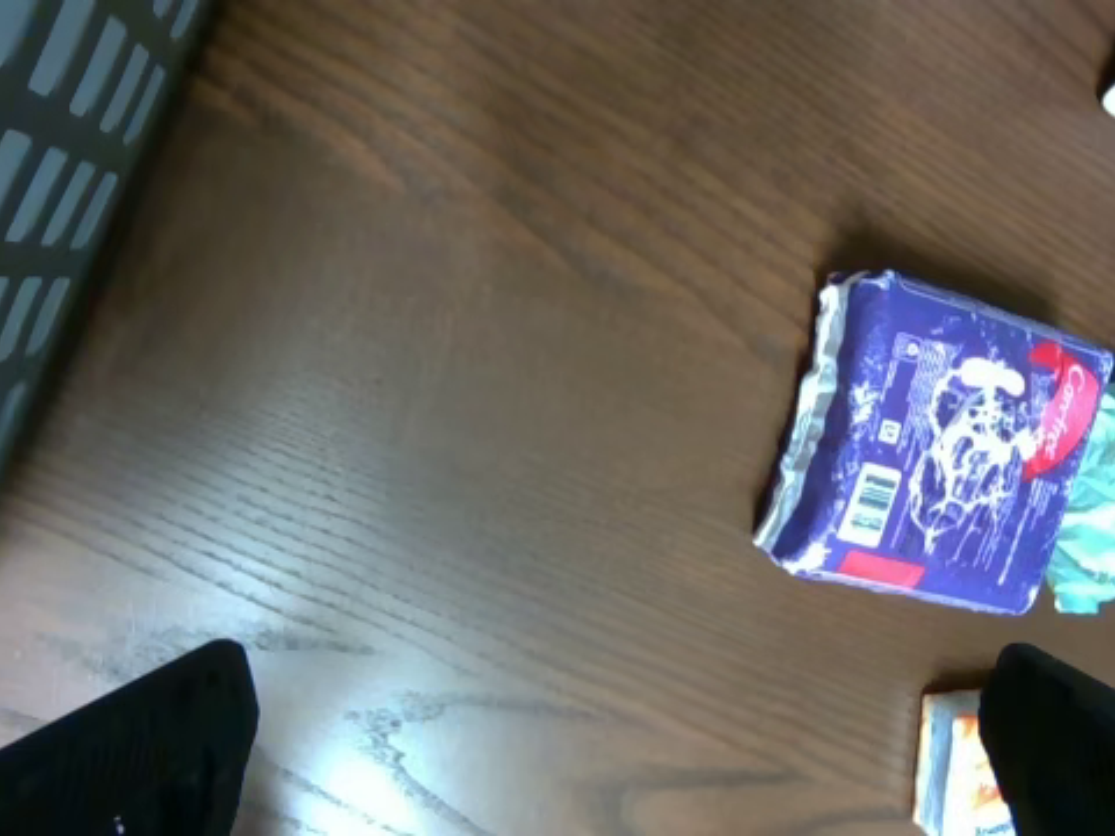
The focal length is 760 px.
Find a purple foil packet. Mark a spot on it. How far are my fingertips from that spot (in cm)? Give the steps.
Where the fingertips would meet: at (606, 687), depth ≈ 9.5 cm
Purple foil packet: at (946, 407), depth ≈ 30.1 cm
Ahead = object depth - fingertip depth = 30.1 - 9.5 = 20.6 cm
Right of the fingertips ≈ 13.4 cm
Down from the fingertips ≈ -3.9 cm
Distance = √(ahead² + right² + down²) = √(20.6² + 13.4² + (-3.9)²) = 24.9 cm
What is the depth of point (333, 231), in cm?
29.8
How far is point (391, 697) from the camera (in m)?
0.33
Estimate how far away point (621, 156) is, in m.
0.32
